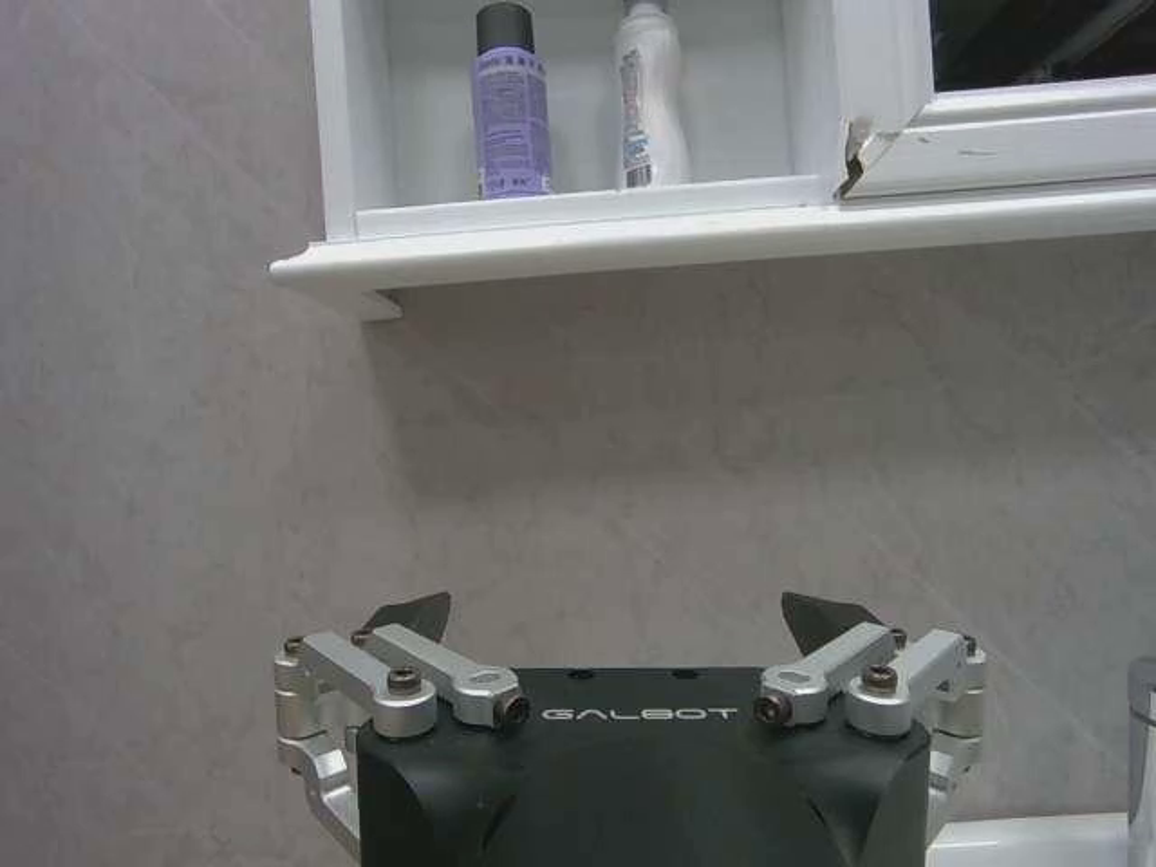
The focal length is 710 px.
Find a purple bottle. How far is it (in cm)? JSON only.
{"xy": [512, 127], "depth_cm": 40.6}
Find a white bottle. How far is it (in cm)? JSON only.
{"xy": [656, 161], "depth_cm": 42.9}
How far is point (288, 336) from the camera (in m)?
0.497
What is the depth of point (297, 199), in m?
0.496
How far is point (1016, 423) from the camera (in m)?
0.476
